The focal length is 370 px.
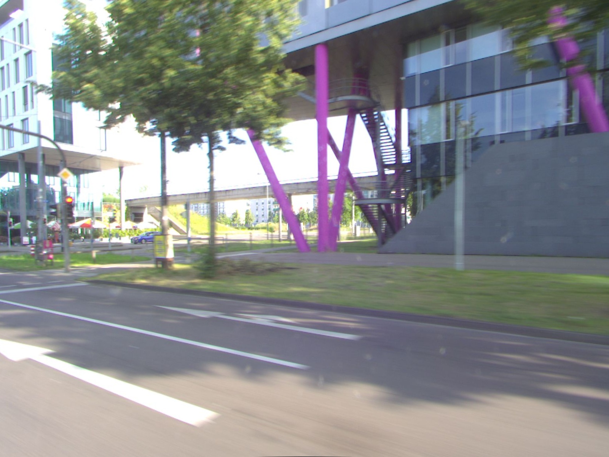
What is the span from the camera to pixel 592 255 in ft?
50.1

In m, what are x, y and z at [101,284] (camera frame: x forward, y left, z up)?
(11.98, 6.56, -1.74)

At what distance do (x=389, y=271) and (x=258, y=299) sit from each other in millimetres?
5796

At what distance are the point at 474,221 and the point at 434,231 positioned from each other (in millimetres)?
1898

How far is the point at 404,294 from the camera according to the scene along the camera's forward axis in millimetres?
8724

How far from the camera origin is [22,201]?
44600 millimetres

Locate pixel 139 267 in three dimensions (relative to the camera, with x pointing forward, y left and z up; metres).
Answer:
(15.23, 6.76, -1.52)

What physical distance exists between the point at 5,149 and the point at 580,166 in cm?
5781

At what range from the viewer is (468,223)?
58.3 feet

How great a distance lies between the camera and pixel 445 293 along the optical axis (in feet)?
28.7

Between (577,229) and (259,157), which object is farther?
(259,157)

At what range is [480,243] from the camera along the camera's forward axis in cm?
1753

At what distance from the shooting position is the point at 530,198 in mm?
16424

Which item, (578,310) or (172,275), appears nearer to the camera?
(578,310)

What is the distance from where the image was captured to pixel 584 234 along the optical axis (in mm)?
15403

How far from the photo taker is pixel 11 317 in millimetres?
7026

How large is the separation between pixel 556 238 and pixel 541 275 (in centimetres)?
629

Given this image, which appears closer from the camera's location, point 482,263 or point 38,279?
point 38,279

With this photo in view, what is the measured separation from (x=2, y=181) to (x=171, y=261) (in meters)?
47.6

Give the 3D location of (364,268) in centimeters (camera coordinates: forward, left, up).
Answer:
(1372, -219, -143)

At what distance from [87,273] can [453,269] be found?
13500 millimetres

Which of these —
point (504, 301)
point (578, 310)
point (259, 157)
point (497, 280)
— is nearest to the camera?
point (578, 310)

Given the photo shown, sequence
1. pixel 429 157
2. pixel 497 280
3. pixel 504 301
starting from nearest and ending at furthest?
pixel 504 301 < pixel 497 280 < pixel 429 157
